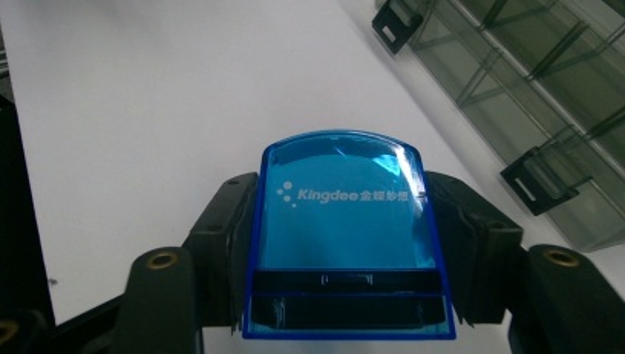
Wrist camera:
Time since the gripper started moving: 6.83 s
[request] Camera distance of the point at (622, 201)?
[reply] 5.0in
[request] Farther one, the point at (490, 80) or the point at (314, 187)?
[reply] the point at (490, 80)
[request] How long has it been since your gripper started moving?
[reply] It has been 6.83 s since my gripper started moving.
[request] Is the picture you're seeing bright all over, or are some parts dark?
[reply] Some parts are dark
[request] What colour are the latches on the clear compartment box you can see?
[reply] Black
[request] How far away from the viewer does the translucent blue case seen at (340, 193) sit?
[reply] 3.5in
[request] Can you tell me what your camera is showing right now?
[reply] A translucent blue plastic object with a printed logo sits between two black gripper fingers above a white surface, with a clear compartment box at the upper right.
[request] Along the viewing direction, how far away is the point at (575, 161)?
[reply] 5.4in
